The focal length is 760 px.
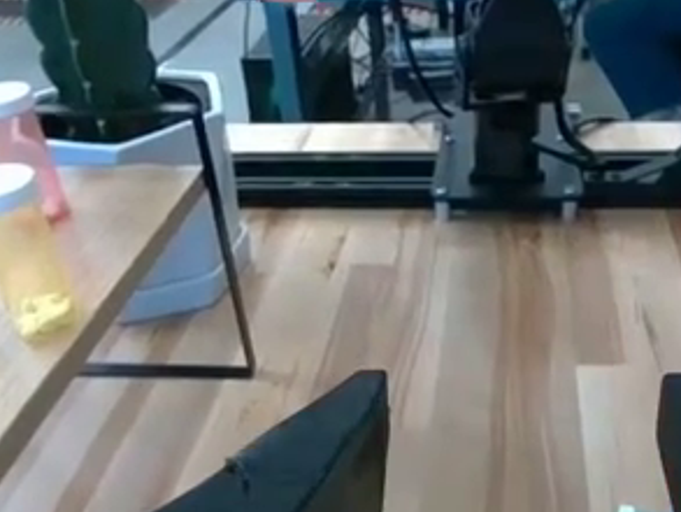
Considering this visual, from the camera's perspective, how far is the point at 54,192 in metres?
0.380

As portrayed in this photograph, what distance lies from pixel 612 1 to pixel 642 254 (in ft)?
4.173

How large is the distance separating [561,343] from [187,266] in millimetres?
263

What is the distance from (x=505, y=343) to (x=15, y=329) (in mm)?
293

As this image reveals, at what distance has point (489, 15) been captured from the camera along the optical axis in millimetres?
564

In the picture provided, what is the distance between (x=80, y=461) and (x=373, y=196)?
1.053ft

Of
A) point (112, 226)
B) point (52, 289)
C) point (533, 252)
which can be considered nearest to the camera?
point (52, 289)

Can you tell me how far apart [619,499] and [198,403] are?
0.837 feet

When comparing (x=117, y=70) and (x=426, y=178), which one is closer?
(x=117, y=70)

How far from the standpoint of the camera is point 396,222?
2.088ft

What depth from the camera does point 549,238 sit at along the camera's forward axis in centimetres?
58.7

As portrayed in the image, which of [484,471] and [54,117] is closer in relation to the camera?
[484,471]

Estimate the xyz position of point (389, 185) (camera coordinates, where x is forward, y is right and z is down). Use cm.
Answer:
(66.0, 4.5, -6.1)

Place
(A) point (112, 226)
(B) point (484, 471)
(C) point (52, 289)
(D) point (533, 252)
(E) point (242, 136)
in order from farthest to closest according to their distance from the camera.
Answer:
1. (E) point (242, 136)
2. (D) point (533, 252)
3. (B) point (484, 471)
4. (A) point (112, 226)
5. (C) point (52, 289)

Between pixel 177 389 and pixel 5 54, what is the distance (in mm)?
3781

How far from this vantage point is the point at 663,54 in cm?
162.0

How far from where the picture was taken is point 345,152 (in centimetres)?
72.4

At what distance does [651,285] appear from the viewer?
0.519 meters

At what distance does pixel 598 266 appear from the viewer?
54.7cm

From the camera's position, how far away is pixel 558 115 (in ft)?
2.000

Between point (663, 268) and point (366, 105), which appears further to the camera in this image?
point (366, 105)

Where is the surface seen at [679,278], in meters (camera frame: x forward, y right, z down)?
(0.522, 0.250, 0.016)

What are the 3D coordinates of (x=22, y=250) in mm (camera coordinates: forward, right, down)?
(288, -110, -2)
